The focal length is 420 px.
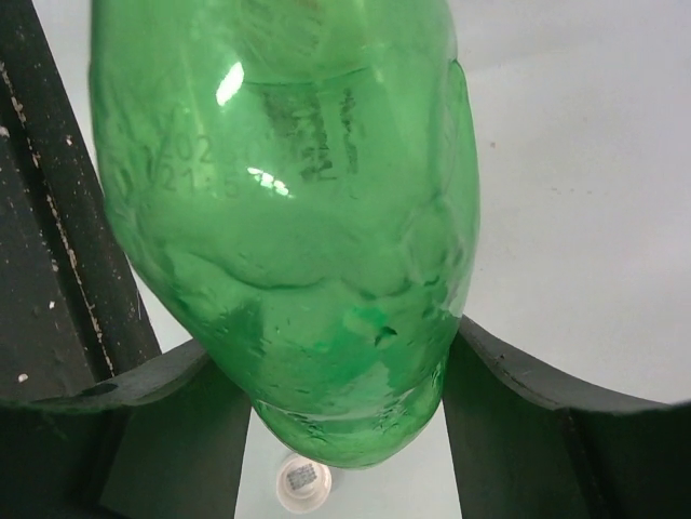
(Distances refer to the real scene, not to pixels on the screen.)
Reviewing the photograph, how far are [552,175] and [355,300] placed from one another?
0.284 metres

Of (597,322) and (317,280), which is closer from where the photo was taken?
(317,280)

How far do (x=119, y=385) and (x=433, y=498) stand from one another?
9.41 inches

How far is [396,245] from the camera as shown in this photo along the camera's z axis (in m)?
0.072

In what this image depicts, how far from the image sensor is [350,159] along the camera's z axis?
0.215 feet

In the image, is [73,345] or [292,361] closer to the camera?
[292,361]

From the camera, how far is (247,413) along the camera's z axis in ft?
0.415

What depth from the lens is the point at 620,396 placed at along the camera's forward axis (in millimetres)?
70

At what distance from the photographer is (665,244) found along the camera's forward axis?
0.326 m

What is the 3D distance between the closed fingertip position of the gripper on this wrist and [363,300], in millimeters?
76

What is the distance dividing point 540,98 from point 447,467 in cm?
26.7

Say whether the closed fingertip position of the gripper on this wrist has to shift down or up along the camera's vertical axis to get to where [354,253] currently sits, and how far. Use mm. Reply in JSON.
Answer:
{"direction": "up", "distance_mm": 18}

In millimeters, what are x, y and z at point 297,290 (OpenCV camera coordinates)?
(-9, 5, 70)

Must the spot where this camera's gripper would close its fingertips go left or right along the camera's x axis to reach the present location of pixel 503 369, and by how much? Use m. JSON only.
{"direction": "right", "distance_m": 0.033}

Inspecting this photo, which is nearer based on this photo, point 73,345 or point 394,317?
point 394,317

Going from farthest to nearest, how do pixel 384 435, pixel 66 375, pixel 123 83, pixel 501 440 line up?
pixel 66 375 > pixel 384 435 > pixel 501 440 > pixel 123 83

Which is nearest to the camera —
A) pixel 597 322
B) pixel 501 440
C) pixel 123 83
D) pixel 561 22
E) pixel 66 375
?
pixel 123 83

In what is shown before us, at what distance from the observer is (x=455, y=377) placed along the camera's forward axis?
117 millimetres

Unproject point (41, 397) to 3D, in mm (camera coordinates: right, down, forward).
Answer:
(-158, 69, 214)

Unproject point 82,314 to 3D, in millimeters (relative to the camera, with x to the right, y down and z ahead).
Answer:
(-146, 28, 228)

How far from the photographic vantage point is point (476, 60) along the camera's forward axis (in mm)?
302

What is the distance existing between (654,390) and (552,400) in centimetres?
31.9

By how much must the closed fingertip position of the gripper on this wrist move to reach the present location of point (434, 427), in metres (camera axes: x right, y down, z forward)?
(0.054, 0.087, 0.114)

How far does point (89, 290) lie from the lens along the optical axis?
23.0 centimetres

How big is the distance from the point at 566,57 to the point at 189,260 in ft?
1.167

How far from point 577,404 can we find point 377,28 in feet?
0.209

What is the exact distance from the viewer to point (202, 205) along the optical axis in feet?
0.208
